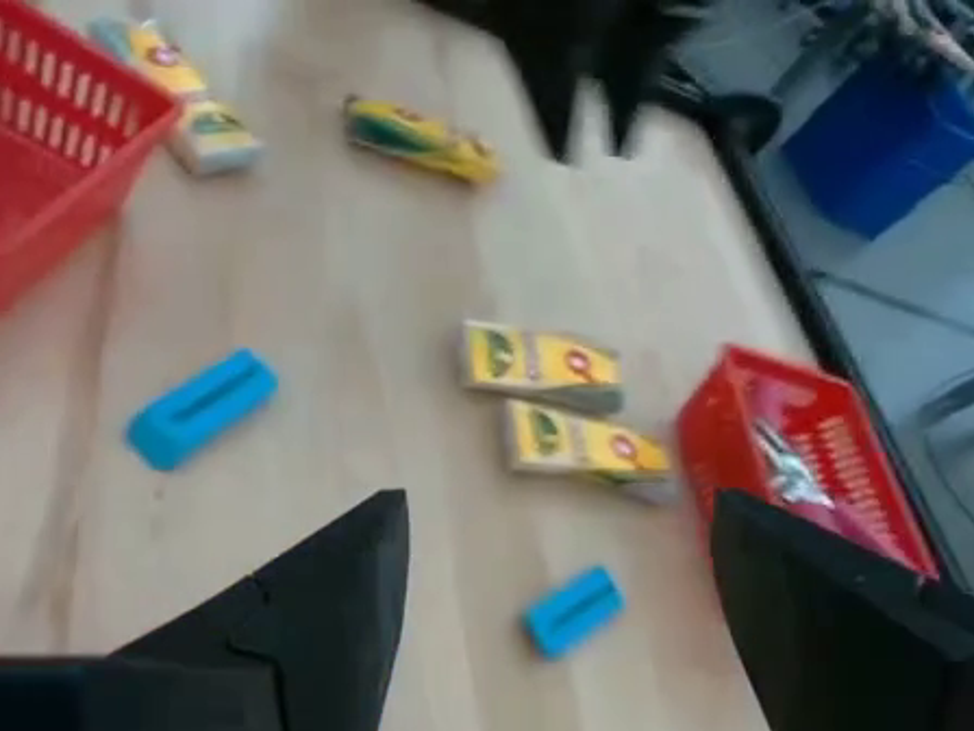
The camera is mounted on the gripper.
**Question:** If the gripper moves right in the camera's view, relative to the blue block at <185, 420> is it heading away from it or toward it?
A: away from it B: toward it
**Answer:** A

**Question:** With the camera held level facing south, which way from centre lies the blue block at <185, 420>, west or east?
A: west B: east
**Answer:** B

